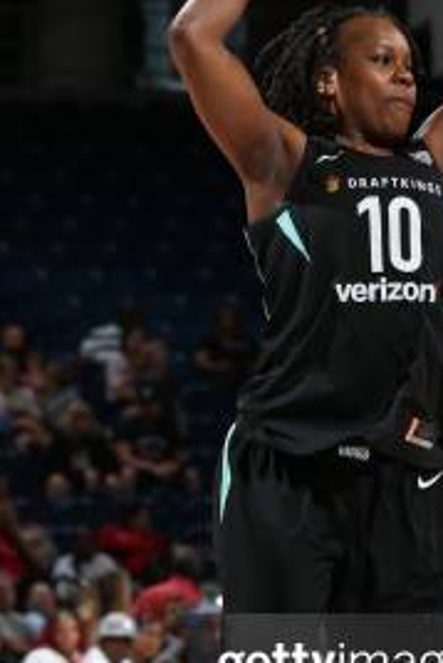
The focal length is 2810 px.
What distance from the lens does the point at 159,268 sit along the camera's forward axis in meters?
23.1

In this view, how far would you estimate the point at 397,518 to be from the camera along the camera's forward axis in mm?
5950

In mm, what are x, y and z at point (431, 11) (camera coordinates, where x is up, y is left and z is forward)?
(2641, -1735, 23275)

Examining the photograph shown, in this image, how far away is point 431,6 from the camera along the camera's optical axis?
76.4 feet

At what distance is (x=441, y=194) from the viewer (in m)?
6.06

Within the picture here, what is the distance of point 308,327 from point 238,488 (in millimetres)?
383

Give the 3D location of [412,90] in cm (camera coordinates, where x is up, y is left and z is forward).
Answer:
(52, -41, 613)

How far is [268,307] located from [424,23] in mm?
17808

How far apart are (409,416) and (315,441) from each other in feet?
0.69

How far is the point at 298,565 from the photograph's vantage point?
5894 millimetres

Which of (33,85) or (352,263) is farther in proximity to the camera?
(33,85)

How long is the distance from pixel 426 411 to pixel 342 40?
828 millimetres

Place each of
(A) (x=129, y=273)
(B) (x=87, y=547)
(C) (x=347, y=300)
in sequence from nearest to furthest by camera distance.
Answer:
(C) (x=347, y=300) < (B) (x=87, y=547) < (A) (x=129, y=273)

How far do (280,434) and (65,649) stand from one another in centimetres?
958

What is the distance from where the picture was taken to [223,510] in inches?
237

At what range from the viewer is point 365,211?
591 centimetres

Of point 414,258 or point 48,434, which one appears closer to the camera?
point 414,258

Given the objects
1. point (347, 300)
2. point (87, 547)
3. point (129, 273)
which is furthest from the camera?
point (129, 273)

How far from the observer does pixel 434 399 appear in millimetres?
5996

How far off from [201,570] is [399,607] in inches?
490

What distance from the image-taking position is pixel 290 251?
19.4 ft

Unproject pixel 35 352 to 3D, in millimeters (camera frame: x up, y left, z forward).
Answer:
(-152, 1335, 20306)

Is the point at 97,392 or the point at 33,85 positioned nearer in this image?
the point at 97,392
